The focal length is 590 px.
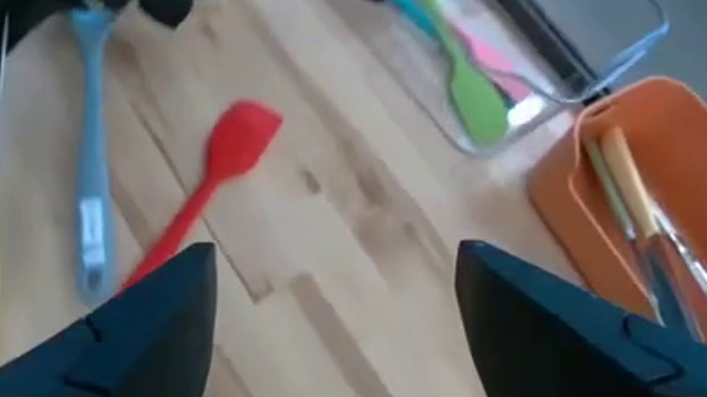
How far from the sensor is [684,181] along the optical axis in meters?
0.51

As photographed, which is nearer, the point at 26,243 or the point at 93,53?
the point at 26,243

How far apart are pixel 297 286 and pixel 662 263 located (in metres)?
0.26

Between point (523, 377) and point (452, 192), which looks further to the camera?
point (452, 192)

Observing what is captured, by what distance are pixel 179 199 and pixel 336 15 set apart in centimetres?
21.5

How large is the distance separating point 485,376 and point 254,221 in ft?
1.02

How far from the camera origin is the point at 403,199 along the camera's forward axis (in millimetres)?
448

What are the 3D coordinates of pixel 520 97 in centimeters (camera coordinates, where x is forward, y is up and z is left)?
(51.0, 8.5, -13.8)

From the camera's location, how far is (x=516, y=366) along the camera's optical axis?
0.295 ft

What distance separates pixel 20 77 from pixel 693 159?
1.685 ft

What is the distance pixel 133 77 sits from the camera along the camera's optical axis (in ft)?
1.33

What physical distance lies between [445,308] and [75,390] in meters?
0.38

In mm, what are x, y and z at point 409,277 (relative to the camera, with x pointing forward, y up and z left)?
(424, -55, -37)

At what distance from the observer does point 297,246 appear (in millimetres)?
402

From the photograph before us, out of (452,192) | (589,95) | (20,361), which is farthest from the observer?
(589,95)

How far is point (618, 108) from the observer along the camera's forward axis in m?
0.48

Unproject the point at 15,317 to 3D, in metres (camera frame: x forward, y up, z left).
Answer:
(0.322, -0.068, 0.193)

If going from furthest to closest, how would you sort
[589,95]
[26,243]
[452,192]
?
[589,95], [452,192], [26,243]

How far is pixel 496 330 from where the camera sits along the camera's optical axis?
9.5 centimetres

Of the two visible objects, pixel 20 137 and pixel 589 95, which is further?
pixel 589 95

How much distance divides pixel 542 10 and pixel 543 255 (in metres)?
0.24

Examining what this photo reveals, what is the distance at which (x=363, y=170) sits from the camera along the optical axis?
44.5 cm

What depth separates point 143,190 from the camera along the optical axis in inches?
14.88
